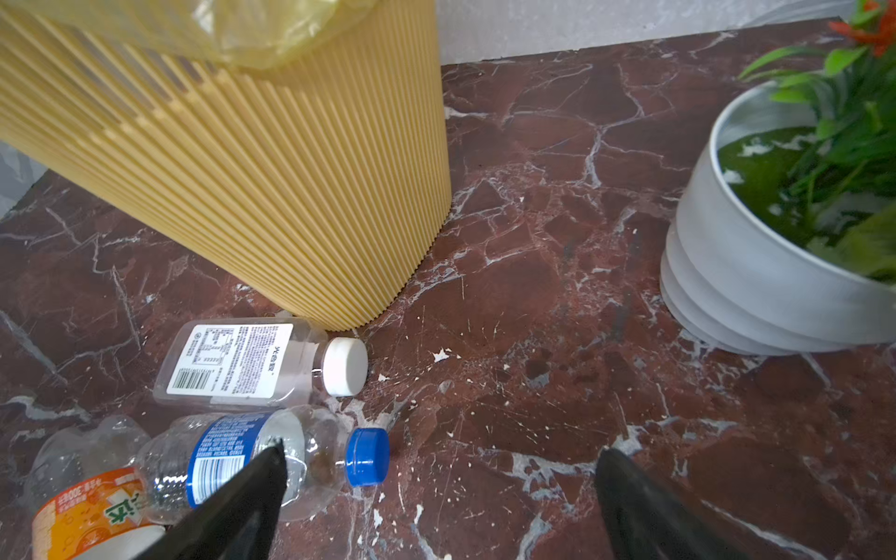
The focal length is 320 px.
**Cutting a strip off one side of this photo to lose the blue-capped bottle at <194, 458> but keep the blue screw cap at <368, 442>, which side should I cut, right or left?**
Left

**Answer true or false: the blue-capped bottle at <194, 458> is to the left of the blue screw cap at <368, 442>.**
True

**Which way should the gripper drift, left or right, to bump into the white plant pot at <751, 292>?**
Right

